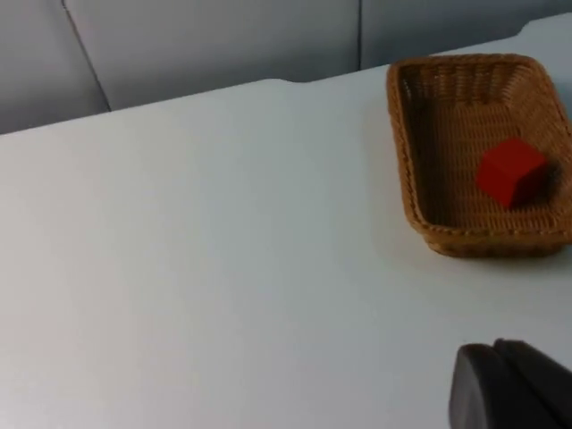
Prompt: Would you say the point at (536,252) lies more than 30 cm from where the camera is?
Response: yes

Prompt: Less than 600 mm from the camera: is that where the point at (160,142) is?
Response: no

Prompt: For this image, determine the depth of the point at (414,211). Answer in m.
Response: It's about 0.569 m away.

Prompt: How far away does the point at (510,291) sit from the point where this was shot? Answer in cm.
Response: Around 56.2 cm.

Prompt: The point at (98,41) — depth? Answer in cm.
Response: 78.2 cm or so.

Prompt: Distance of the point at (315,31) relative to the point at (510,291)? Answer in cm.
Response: Around 49.5 cm, point to point.

